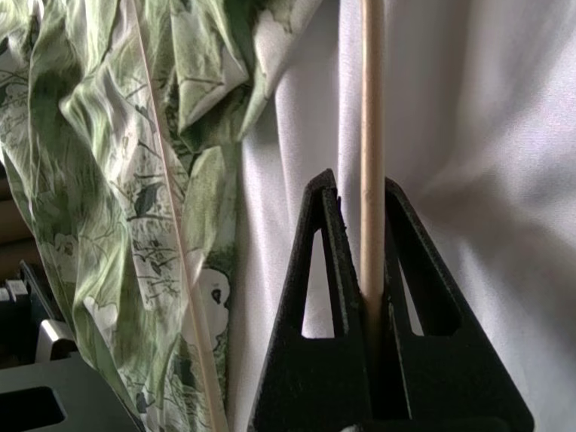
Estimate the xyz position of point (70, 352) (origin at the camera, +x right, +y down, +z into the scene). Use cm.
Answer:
(-26.1, 16.3, 60.0)

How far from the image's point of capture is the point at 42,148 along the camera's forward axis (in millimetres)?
377

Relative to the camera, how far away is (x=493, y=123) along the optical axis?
0.104 meters

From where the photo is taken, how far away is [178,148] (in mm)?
232

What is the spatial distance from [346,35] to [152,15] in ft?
0.482

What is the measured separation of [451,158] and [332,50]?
0.049 metres

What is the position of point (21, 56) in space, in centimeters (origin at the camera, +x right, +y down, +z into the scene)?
(-24.2, -14.6, 45.0)

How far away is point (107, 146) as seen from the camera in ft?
0.982

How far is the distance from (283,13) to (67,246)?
13.44 inches

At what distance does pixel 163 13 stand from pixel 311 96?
120mm

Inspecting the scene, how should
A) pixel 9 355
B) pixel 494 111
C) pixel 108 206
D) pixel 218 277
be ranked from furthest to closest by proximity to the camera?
pixel 9 355
pixel 108 206
pixel 218 277
pixel 494 111

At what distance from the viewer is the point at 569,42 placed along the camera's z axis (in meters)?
0.088

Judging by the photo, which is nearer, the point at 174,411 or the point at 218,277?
the point at 218,277

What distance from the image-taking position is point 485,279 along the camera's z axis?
11.3 centimetres

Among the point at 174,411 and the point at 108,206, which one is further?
the point at 108,206

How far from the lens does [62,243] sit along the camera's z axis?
0.419 m

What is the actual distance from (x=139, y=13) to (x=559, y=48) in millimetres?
218

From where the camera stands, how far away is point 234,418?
0.245 metres

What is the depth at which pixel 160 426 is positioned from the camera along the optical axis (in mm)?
316

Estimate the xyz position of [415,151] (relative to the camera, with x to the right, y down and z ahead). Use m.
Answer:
(0.032, -0.016, 0.121)

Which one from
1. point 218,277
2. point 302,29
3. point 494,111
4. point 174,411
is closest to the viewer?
point 494,111

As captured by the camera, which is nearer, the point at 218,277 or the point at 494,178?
the point at 494,178

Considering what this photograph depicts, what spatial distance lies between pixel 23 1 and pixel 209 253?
15.07 inches
